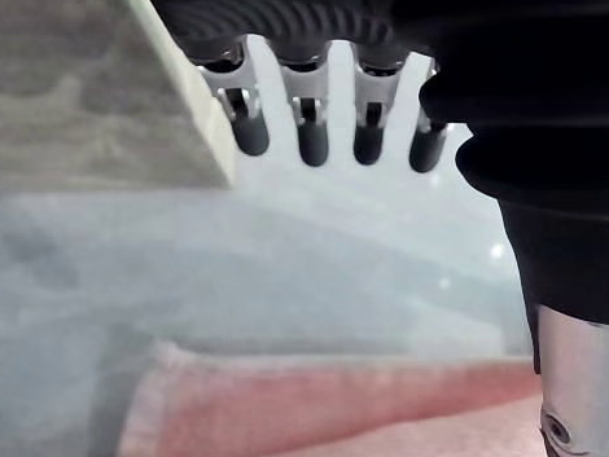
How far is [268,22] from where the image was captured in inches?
3.04

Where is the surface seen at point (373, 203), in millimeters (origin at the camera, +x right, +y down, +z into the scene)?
(48, -17, 264)

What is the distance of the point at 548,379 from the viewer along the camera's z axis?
80mm

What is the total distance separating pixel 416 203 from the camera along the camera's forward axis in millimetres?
262

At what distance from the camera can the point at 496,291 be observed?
242 mm

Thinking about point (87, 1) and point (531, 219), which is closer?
point (531, 219)

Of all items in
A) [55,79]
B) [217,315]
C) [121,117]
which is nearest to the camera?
[55,79]

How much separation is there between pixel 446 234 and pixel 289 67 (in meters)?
0.176

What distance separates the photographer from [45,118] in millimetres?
195

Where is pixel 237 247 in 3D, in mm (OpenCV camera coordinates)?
(-42, 13, 257)

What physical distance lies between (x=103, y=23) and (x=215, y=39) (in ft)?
0.265

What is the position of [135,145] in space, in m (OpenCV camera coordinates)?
(-0.089, -0.044, 0.221)

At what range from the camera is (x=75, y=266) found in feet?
0.830

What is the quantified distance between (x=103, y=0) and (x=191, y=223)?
14.5 cm

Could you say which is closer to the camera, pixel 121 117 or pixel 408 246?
pixel 121 117

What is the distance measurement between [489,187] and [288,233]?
205 millimetres

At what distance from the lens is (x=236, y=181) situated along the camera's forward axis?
270 millimetres

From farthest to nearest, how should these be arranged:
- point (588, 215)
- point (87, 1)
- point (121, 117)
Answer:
1. point (121, 117)
2. point (87, 1)
3. point (588, 215)

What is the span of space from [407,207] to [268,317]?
117 mm

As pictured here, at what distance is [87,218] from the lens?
0.261m

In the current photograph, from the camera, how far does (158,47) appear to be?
0.515 feet

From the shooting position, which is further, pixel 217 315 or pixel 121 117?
pixel 217 315

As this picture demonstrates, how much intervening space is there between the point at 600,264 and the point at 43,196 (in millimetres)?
298
